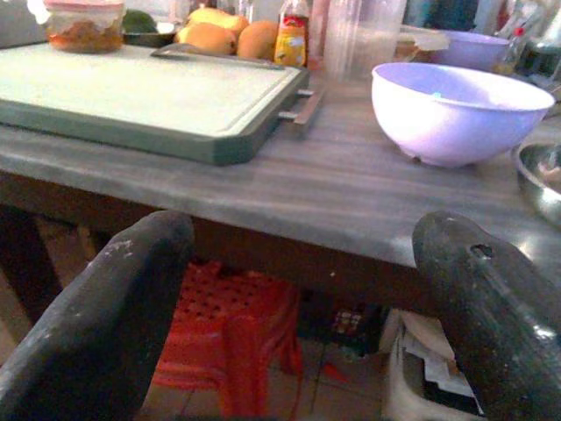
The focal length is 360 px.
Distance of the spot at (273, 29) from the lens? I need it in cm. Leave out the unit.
55.8
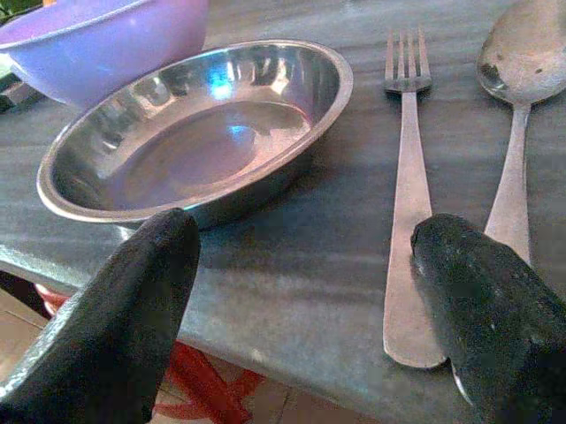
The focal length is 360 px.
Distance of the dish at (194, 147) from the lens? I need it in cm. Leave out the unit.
20.1
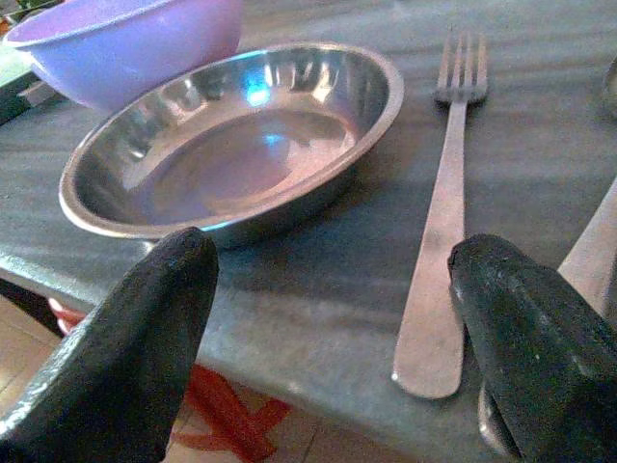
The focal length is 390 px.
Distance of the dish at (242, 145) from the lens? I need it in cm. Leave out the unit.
20.4
